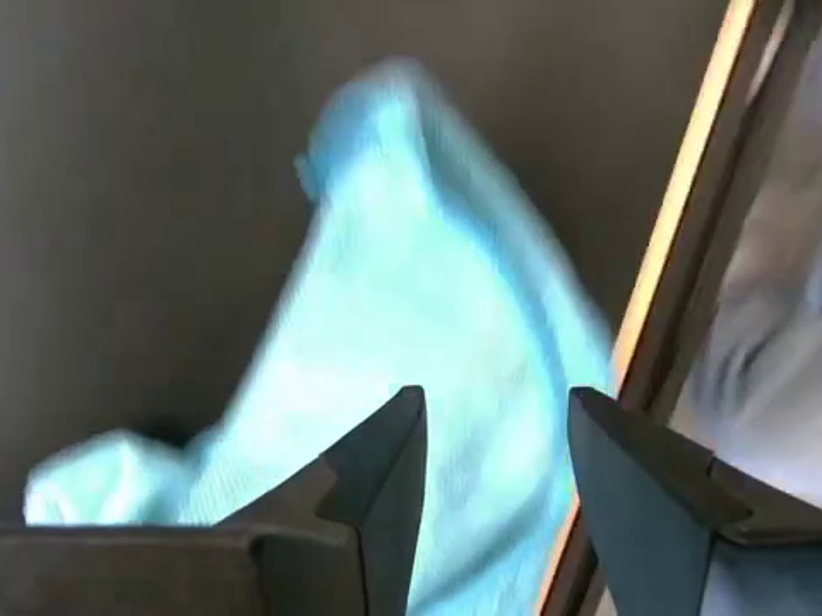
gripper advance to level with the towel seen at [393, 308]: 7 cm.
